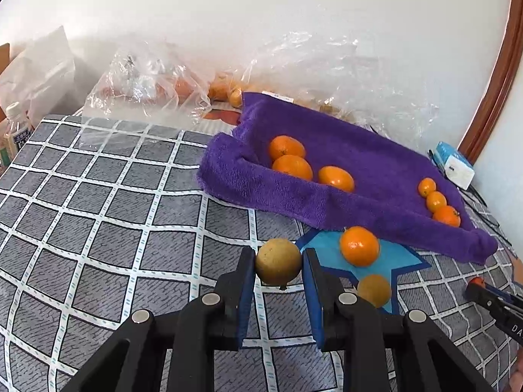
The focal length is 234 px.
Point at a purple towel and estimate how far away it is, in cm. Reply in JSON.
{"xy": [377, 167], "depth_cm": 34.1}
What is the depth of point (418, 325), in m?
0.057
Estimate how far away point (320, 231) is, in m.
0.205
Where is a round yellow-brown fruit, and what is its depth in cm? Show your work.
Position in the image: (278, 262)
Edges: (272, 286), (285, 238)
Size in the image = √((285 - 272)² + (286 - 238)²) = 50 px
Physical size ≈ 2.4 cm
Distance = focal length × physical size / size in the image = 234 × 2.4 / 50 = 11.2 cm
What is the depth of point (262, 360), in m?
0.109
